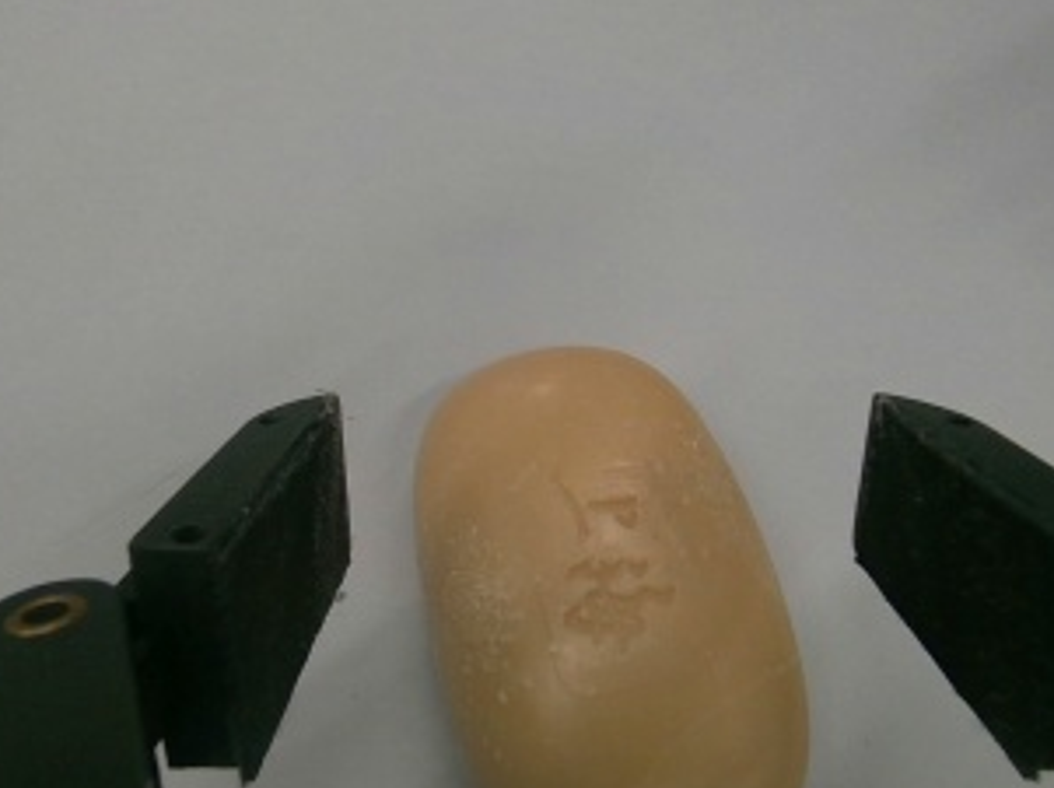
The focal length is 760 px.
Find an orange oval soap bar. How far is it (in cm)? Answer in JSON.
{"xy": [618, 653], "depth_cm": 11.2}
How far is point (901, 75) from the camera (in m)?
0.223
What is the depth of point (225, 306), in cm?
17.6
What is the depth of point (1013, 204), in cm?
19.6
